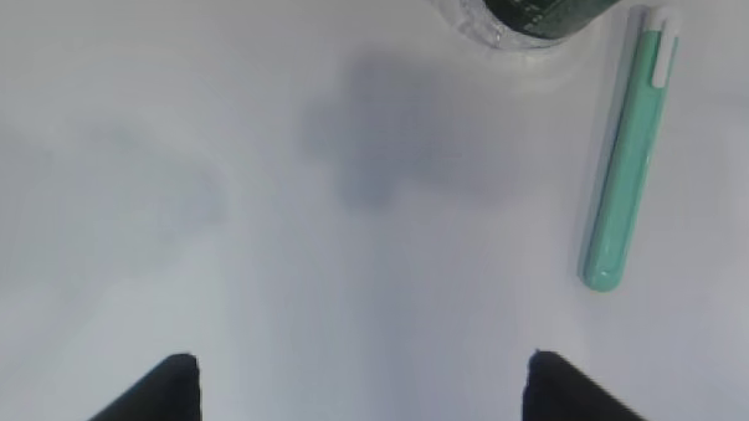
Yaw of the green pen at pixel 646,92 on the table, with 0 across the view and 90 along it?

Approx. 77 deg.

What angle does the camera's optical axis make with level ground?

Approx. 81 deg.

